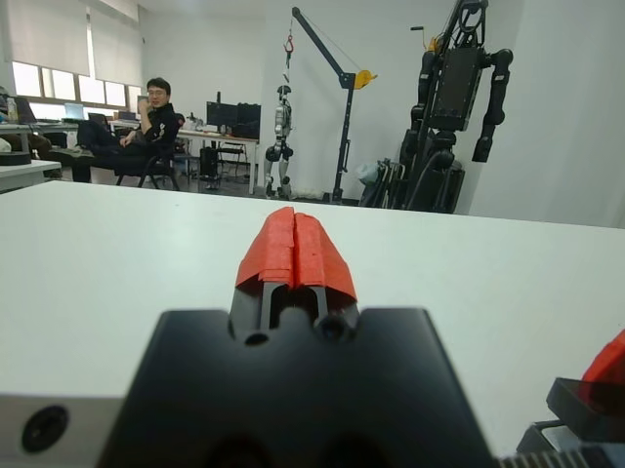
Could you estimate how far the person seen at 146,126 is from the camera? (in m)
The person seen at 146,126 sits about 2.146 metres away.

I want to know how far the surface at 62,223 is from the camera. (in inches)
15.0 inches from the camera.

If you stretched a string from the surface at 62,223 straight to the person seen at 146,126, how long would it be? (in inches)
Straight line: 82.7 inches.

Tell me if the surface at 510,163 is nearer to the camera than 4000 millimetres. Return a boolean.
True

